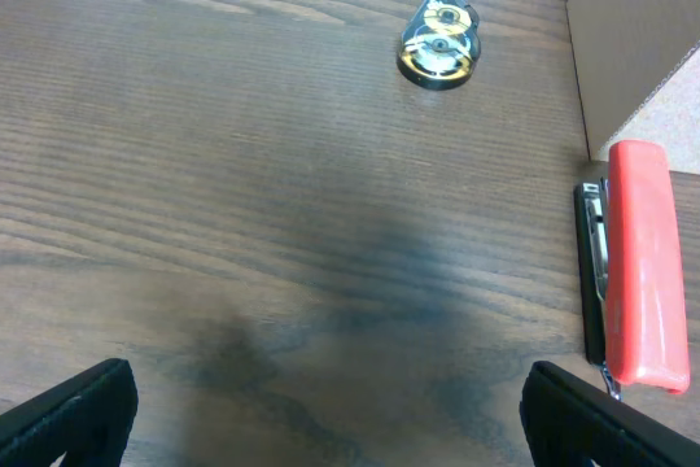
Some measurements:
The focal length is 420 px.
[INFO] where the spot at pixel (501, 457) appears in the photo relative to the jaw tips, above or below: below
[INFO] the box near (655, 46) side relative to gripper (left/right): right
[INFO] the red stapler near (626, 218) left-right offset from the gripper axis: right: 0.119 metres
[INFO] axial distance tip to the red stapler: 0.080 metres
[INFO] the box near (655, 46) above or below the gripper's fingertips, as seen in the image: above
